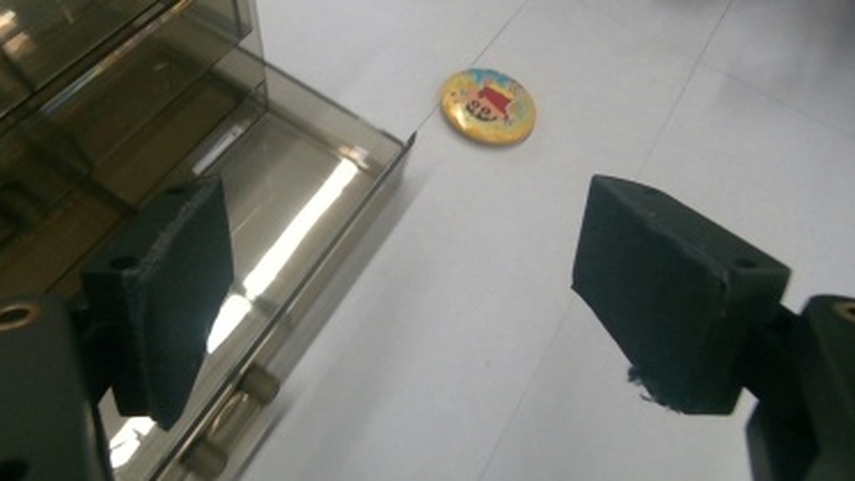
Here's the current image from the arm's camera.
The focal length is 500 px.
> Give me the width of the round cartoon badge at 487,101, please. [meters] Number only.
0.043
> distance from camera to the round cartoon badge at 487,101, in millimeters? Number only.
221
